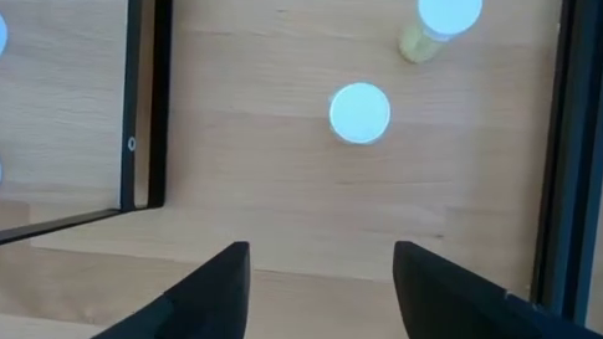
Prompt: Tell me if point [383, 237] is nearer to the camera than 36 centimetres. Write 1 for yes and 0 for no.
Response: 1

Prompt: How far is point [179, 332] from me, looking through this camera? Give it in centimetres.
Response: approx. 5.8 centimetres

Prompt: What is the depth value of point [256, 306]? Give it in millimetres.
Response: approx. 247 millimetres

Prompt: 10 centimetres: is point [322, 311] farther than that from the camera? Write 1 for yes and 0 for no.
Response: 1

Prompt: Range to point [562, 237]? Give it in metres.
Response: approx. 0.212 metres

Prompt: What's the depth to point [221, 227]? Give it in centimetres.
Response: approx. 24.6 centimetres

